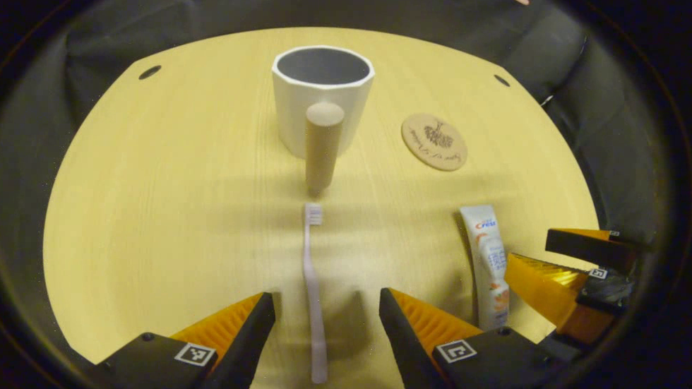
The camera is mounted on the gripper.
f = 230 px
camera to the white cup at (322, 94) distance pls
0.138 metres

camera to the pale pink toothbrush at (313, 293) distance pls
0.152 metres

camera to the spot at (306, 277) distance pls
0.158 metres

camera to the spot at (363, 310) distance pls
0.156 metres

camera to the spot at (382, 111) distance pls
0.256 metres

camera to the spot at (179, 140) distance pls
0.191 metres

